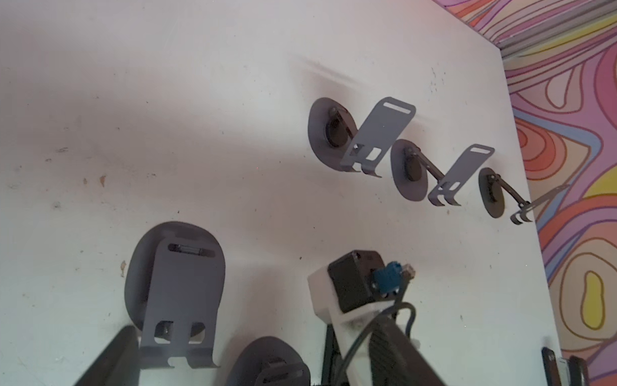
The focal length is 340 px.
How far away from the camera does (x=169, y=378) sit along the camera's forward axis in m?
0.25

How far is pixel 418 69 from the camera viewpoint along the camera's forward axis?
1.915ft

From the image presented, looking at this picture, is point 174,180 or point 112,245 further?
point 174,180

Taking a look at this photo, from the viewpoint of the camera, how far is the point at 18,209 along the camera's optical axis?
0.641 feet

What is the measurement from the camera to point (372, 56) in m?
0.50

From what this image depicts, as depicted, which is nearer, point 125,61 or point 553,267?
point 125,61

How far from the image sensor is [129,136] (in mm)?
251

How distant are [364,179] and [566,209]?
1.840 ft

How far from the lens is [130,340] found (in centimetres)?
7.8

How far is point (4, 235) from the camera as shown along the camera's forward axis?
0.621 feet

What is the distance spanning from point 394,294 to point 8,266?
254mm

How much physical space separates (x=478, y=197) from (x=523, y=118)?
1.139 feet

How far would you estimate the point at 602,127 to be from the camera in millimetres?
764

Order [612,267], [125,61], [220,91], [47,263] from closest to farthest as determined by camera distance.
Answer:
[47,263]
[125,61]
[220,91]
[612,267]

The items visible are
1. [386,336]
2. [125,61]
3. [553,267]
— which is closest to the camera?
[386,336]

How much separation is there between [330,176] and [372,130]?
72 millimetres

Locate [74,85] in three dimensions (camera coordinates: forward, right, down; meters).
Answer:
(0.226, -0.181, -0.078)

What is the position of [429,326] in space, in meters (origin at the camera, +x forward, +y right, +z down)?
(0.483, 0.145, 0.154)

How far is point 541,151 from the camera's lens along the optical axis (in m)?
0.83

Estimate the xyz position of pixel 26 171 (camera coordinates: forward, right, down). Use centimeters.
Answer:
(20.0, -19.4, -1.3)

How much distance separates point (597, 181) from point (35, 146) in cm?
91.7

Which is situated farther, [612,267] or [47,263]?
[612,267]

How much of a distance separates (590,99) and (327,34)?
2.049ft
